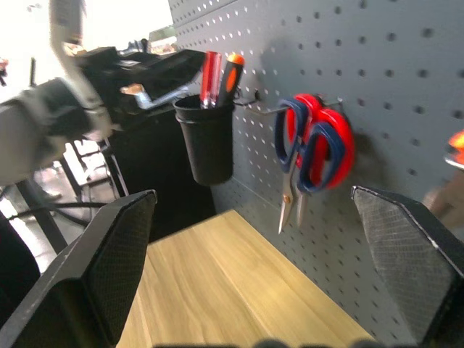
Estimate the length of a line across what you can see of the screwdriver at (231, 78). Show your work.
True size: about 6.0 cm
Opposite edges: (224, 104), (238, 54)
Apparent size = sqrt((238 - 224)^2 + (104 - 54)^2) = 52 px
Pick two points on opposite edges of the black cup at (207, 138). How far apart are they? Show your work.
True size: about 6.2 cm
Opposite edges: (185, 143), (231, 134)
Apparent size = sqrt((231 - 185)^2 + (143 - 134)^2) = 47 px
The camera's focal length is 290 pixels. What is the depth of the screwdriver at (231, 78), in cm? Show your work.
Depth = focal length * true size / apparent size = 290 * 6.0 / 52 = 33.5 cm
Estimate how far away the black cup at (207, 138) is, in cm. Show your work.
Depth = focal length * true size / apparent size = 290 * 6.2 / 47 = 38.3 cm
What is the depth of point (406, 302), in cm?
7.5
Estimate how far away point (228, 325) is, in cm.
37.6
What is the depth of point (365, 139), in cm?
23.4
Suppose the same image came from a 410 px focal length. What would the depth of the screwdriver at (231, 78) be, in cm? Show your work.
Depth = focal length * true size / apparent size = 410 * 6.0 / 52 = 47.3 cm
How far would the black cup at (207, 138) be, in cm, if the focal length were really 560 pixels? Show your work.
Depth = focal length * true size / apparent size = 560 * 6.2 / 47 = 73.9 cm
